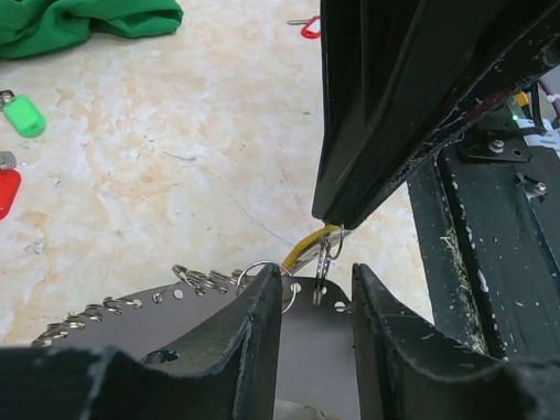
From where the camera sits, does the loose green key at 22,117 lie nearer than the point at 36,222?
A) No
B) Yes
A
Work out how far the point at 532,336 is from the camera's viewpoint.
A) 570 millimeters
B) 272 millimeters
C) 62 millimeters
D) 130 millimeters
B
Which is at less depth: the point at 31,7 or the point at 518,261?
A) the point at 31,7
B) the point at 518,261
B
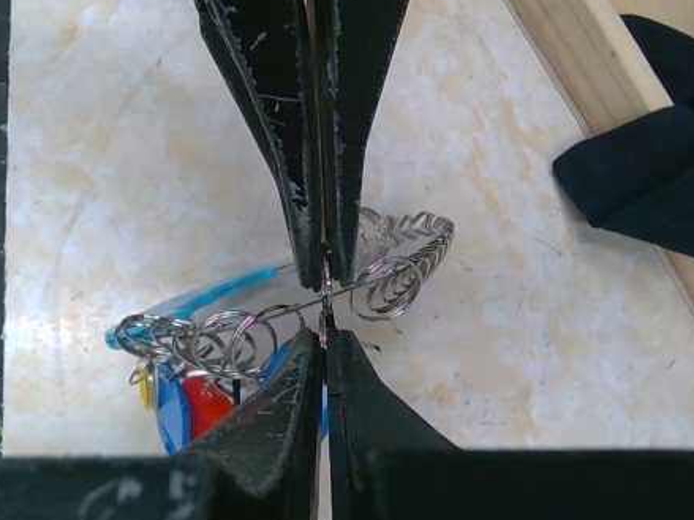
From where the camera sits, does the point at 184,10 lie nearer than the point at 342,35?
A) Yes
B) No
B
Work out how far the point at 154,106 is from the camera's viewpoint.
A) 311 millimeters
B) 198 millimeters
A
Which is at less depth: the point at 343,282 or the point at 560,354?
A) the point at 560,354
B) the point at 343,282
B
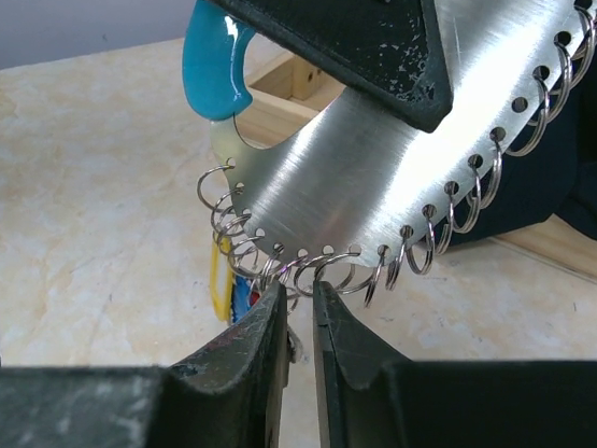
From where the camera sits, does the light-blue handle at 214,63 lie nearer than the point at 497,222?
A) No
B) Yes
B
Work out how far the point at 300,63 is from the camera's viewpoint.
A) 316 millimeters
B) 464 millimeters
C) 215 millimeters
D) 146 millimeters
B
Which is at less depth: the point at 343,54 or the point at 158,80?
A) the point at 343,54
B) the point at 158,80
A
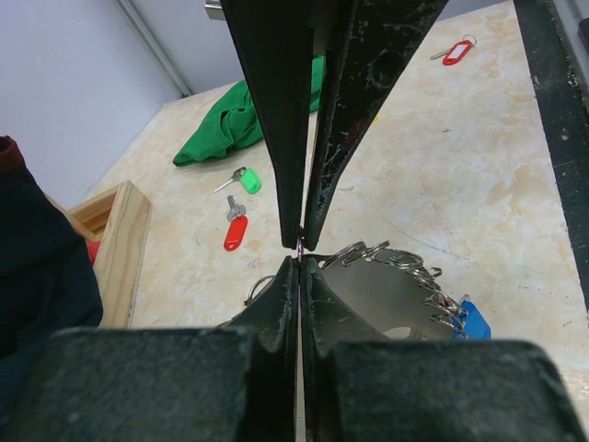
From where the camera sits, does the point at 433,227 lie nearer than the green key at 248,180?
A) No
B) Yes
B
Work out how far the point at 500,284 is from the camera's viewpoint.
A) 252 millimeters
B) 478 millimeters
A
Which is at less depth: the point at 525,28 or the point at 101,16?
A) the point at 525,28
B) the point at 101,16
A
